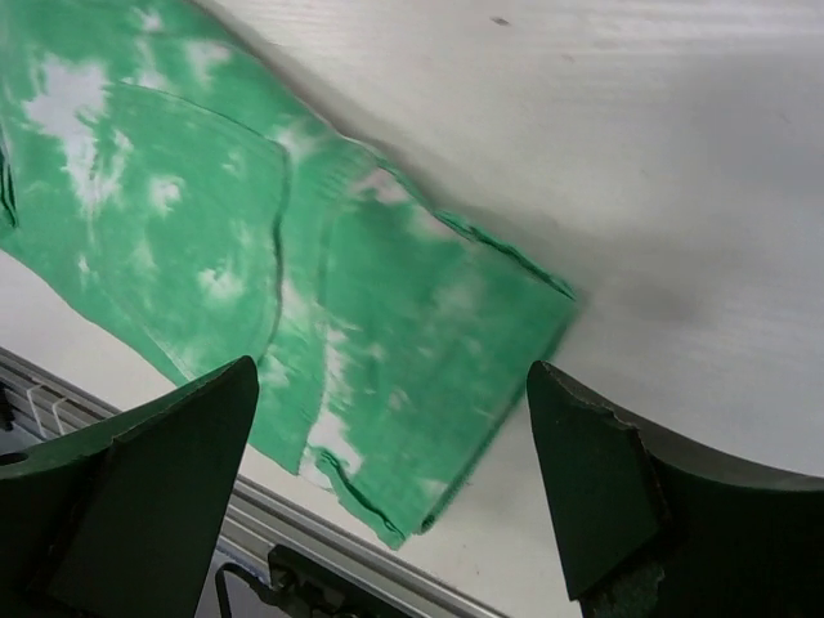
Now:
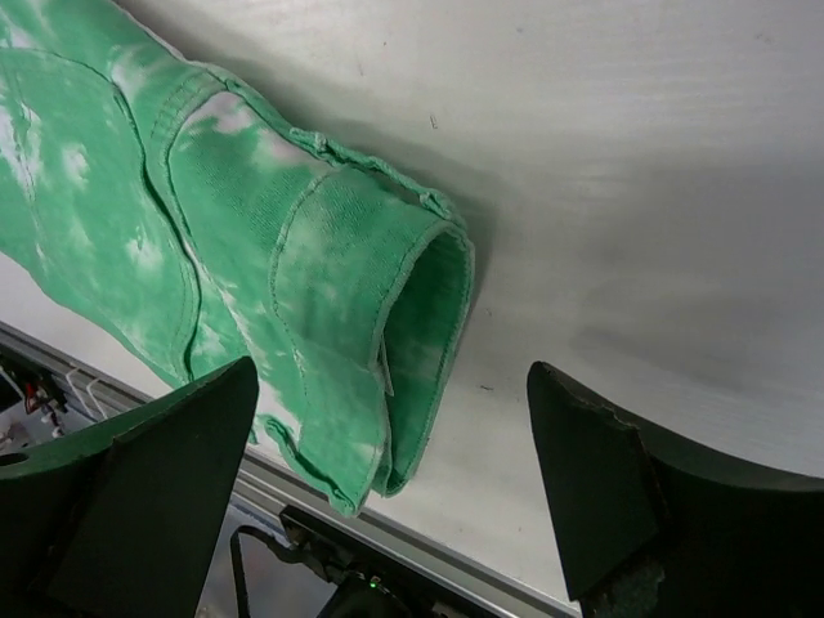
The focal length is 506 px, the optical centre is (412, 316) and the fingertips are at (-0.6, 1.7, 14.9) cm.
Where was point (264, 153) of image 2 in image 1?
[420, 225]
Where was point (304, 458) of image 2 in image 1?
[357, 491]
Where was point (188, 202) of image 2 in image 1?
[344, 254]
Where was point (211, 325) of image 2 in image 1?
[280, 358]
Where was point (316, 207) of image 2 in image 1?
[473, 276]
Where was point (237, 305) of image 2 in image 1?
[345, 345]
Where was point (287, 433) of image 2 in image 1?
[340, 466]
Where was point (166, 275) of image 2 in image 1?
[240, 307]
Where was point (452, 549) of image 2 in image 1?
[462, 592]
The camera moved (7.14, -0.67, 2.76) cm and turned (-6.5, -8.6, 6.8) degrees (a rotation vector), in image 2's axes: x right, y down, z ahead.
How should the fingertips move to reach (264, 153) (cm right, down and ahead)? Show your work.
Same point in image 1: (420, 225)
Lens distortion: small
Corrected for the turn = (420, 225) rotated by (6.5, 8.6, -6.8) degrees = (483, 158)
Disparity in x = 483 - 264 = 219 px
Pixels from centre = 483 - 412 = 71 px
Depth = (focal length × move right - pixels from centre × move ahead) / disparity = (506 × 7.14 - 71 × 2.76) / 219 = (3612.84 - 195.96) / 219 = 3416.88 / 219 = 15.6 cm
Right of the camera = (x - centre x) × depth / focal length = (264 - 412) × 15.6 / 506 = -4.6 cm
Down from the camera = (y - centre y) × depth / focal length = (153 - 316) × 15.6 / 506 = -5.0 cm
From the fingertips = (right, down, depth) - fingertips = (-4.6, -5.0, 15.6) - (-0.6, 1.7, 14.9) = (-4.0, -6.7, 0.7) cm
Between the fingers? no
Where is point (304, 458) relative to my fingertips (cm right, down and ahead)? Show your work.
Same point in image 1: (357, 491)
Lens distortion: small
Corrected for the turn = (357, 491) rotated by (6.5, 8.6, -6.8) degrees = (451, 429)
Disparity in x = 451 - 304 = 147 px
Pixels from centre = 451 - 412 = 39 px
Depth = (focal length × move right - pixels from centre × move ahead) / disparity = (506 × 7.14 - 39 × 2.76) / 147 = (3612.84 - 107.64) / 147 = 3505.2 / 147 = 23.8 cm
Right of the camera = (x - centre x) × depth / focal length = (304 - 412) × 23.8 / 506 = -5.1 cm
Down from the camera = (y - centre y) × depth / focal length = (458 - 316) × 23.8 / 506 = 6.7 cm
From the fingertips = (right, down, depth) - fingertips = (-5.1, 6.7, 23.8) - (-0.6, 1.7, 14.9) = (-4.5, 5.0, 8.9) cm
Between the fingers? no
